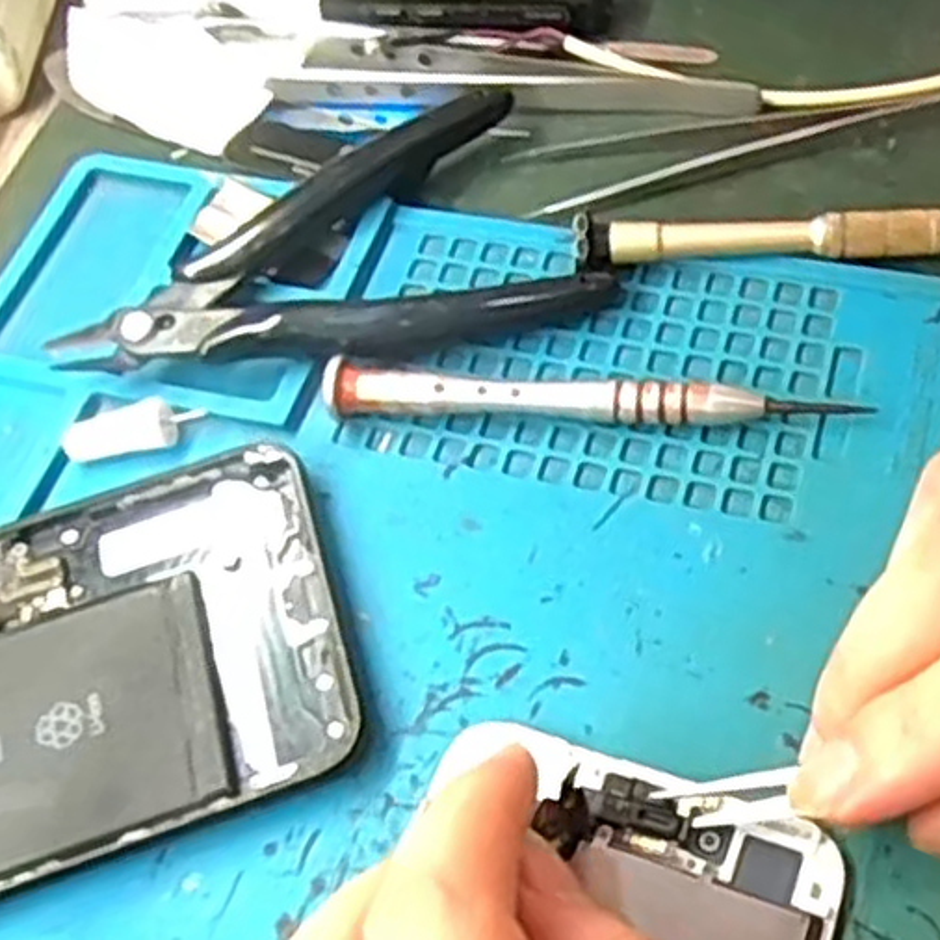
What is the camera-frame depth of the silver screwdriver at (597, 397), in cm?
25.9
